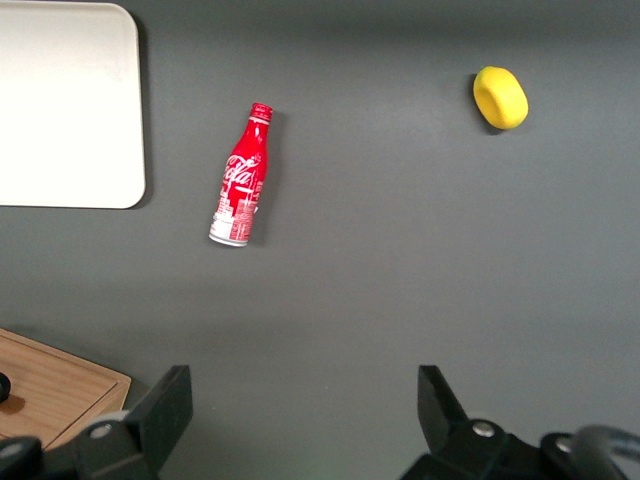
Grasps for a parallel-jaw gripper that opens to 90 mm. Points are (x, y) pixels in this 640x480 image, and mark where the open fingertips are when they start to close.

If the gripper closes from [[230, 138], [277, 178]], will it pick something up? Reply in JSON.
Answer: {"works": true}

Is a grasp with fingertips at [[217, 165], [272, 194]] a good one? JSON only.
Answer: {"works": true}

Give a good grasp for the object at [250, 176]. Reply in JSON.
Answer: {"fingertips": [[221, 167], [272, 182]]}

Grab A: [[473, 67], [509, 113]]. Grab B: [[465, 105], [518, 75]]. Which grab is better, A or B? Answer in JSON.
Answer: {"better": "B", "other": "finger_hits_object"}

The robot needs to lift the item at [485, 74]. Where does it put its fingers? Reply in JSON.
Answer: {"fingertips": [[469, 119], [522, 78]]}

